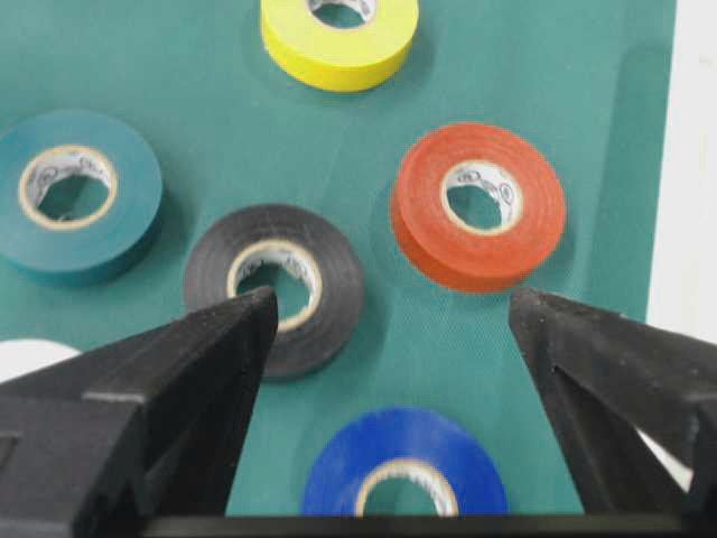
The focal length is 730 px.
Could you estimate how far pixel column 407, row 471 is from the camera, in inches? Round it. I'd estimate 11 in.
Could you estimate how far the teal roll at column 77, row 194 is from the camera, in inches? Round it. I'd estimate 12 in.
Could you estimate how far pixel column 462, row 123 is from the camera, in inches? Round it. I'd estimate 13 in.
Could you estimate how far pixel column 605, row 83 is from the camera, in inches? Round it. I'd estimate 14 in.
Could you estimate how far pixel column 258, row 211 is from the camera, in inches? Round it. I'd estimate 12 in.
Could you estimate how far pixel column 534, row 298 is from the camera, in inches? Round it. I'd estimate 6 in.
